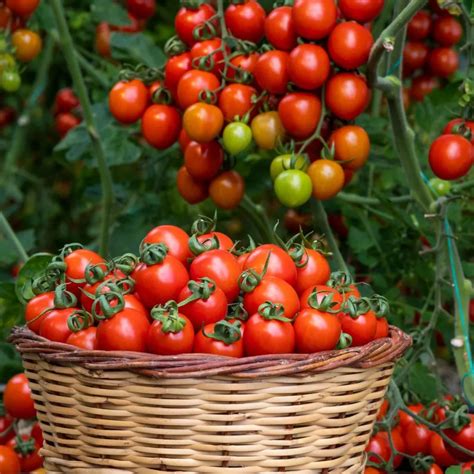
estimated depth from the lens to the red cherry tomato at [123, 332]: 946mm
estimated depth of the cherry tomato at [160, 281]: 966mm
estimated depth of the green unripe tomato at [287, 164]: 1144mm
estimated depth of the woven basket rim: 922mm
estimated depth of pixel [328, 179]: 1139mm
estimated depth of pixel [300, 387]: 941mm
